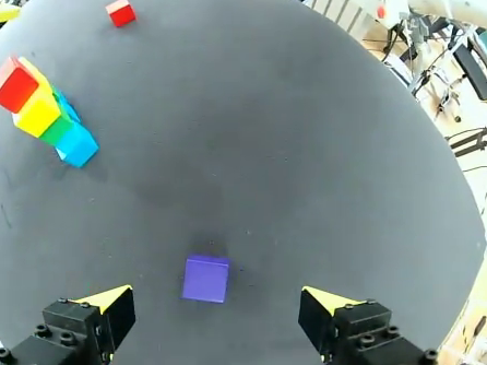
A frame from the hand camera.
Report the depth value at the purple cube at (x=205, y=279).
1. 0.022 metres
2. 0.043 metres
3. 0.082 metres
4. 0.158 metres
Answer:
4
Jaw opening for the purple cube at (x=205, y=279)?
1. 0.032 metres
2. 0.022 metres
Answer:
1
